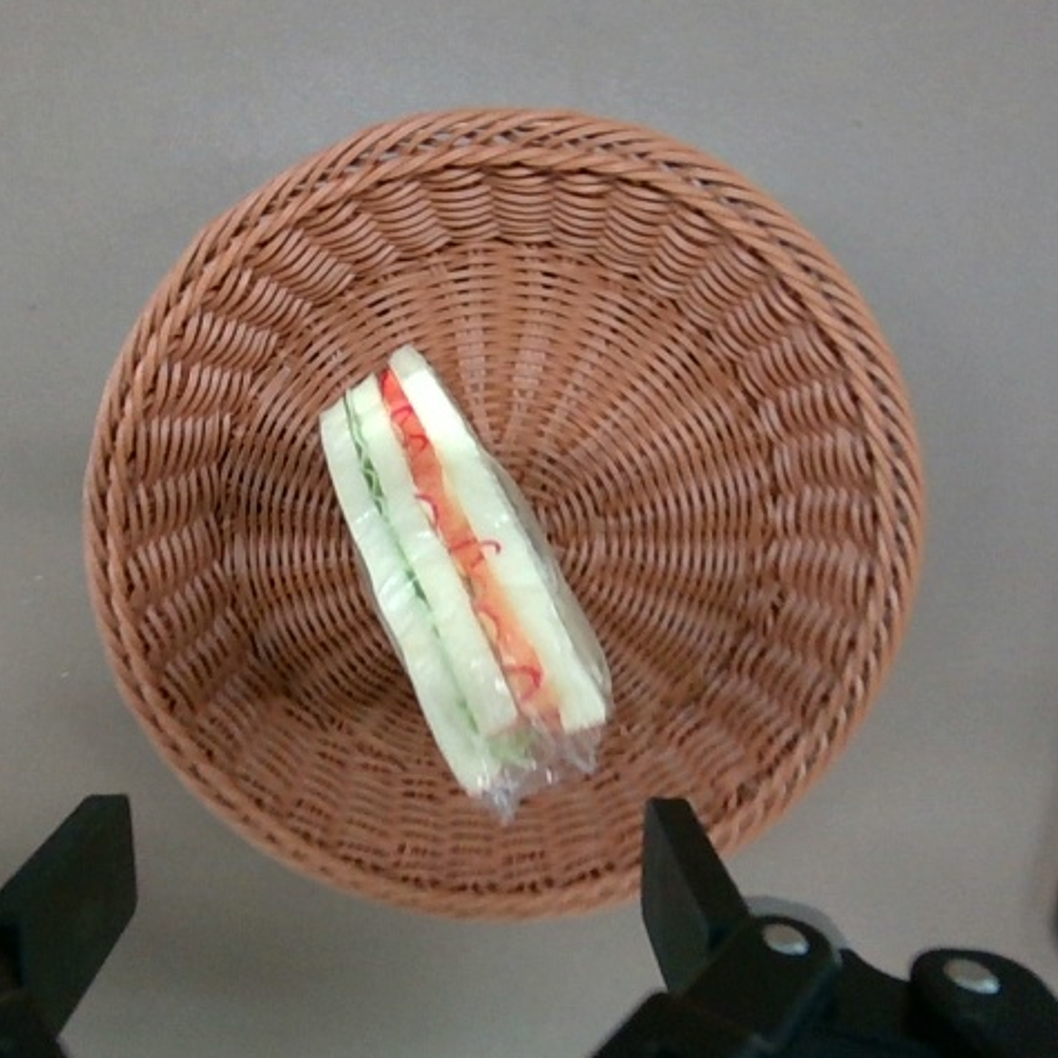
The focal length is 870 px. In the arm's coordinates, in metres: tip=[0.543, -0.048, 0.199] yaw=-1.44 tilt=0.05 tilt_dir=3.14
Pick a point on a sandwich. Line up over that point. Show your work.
Sandwich: pixel (458, 563)
Spot straight below the gripper: (418, 642)
Offset right in the image: about 0.012 m
Offset up in the image: about 0.021 m
Image right, in the arm's axes = (cos(yaw), sin(yaw)) = (cos(-1.44), sin(-1.44)) = (0.130, -0.991)
Image up, in the arm's axes = (-sin(yaw), cos(yaw)) = (0.991, 0.130)
Move = offset right * image right + offset up * image up = 0.012 * (0.130, -0.991) + 0.021 * (0.991, 0.130) = (0.022, -0.009) m
Goal = tip + move = (0.543, -0.048) + (0.022, -0.009) = (0.565, -0.057) m
Distance to move = sqrt(0.022^2 + (-0.009)^2) = 0.024 m
Lined up already (within 0.02 m)? 0.024 >= 0.02, so no
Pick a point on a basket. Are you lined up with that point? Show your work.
Basket: pixel (744, 411)
Spot straight below the gripper: (418, 642)
Offset right in the image: about 0.123 m
Offset up in the image: about 0.059 m
Image right, in the arm's axes = (cos(yaw), sin(yaw)) = (cos(-1.44), sin(-1.44)) = (0.130, -0.991)
Image up, in the arm's axes = (-sin(yaw), cos(yaw)) = (0.991, 0.130)
Move = offset right * image right + offset up * image up = 0.123 * (0.130, -0.991) + 0.059 * (0.991, 0.130) = (0.074, -0.114) m
Goal = tip + move = (0.543, -0.048) + (0.074, -0.114) = (0.617, -0.162) m
Distance to move = sqrt(0.074^2 + (-0.114)^2) = 0.136 m
Lined up (within 0.02 m)? 0.136 >= 0.02, so no
